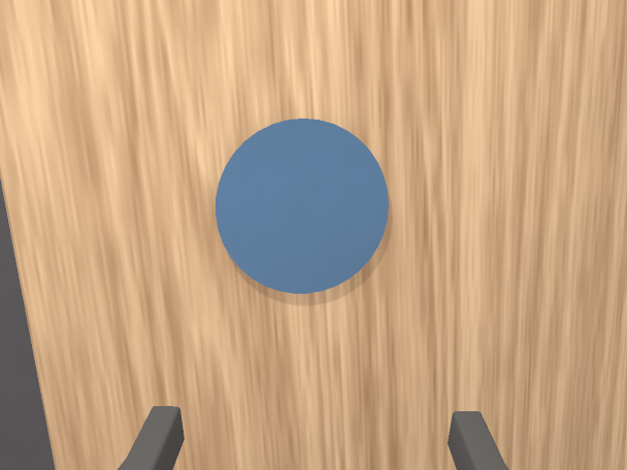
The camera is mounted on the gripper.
Between pixel (547, 249) and pixel (360, 139), the lens is nearest to pixel (360, 139).
The coaster at pixel (301, 205) and pixel (141, 292) sit about 3.9 inches from each other.
Measured in 3D, the distance from pixel (360, 139) to pixel (26, 256) is 7.4 inches.
In this image, the depth of pixel (480, 174) is roughly 10.0 inches.
Going straight from pixel (480, 174) to pixel (547, 249) covers 3.0 inches.
